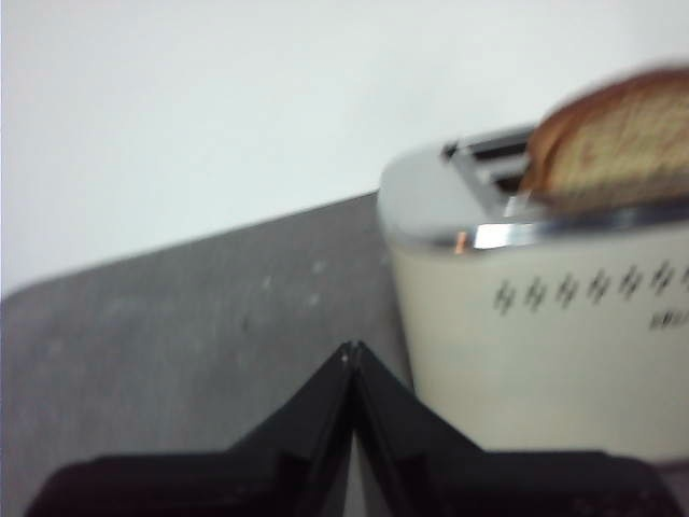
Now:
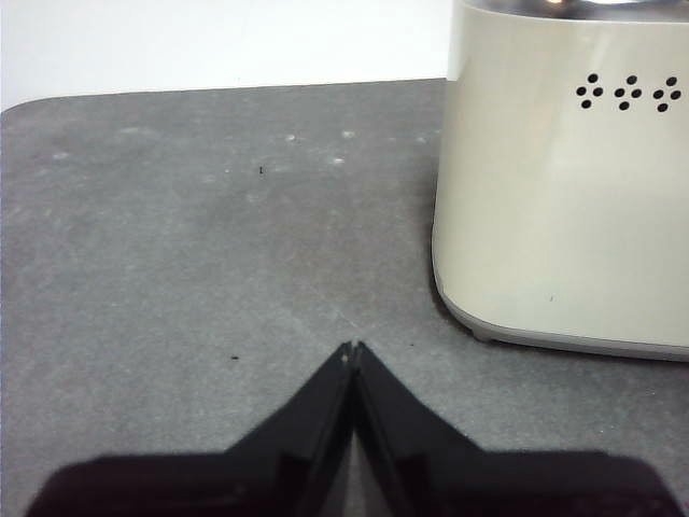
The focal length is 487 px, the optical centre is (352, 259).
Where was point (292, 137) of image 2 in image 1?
[267, 282]
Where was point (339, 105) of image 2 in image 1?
[305, 235]
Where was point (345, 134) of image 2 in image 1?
[316, 267]
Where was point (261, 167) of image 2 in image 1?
[244, 322]
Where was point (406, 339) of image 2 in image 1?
hidden
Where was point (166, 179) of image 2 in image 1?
[159, 354]
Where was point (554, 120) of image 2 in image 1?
[482, 319]
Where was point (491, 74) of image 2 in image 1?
[424, 288]
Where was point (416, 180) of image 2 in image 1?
[388, 308]
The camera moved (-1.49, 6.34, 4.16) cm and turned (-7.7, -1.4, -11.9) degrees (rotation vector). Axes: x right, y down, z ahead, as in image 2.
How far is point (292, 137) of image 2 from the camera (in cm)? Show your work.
In image 1: (267, 282)
Lens distortion: small
With the camera's turn undone = (267, 282) rotated by (7.7, 1.4, 11.9) degrees = (283, 200)
Disparity in y = 200 - 137 = 63 px
Pixels from centre = 200 - 259 = -59 px
Depth = (focal length × move down - pixels from centre × move ahead) / disparity = (487 × 6.34 - (-59) × 4.16) / 63 = (3087.58 - (-245.44)) / 63 = 3333.02 / 63 = 52.9 cm
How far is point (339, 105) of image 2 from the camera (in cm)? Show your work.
In image 1: (305, 235)
Lens distortion: small
With the camera's turn undone = (305, 235) rotated by (7.7, 1.4, 11.9) degrees = (329, 161)
Disparity in y = 161 - 105 = 56 px
Pixels from centre = 161 - 259 = -98 px
Depth = (focal length × move down - pixels from centre × move ahead) / disparity = (487 × 6.34 - (-98) × 4.16) / 56 = (3087.58 - (-407.68)) / 56 = 3495.26 / 56 = 62.4 cm
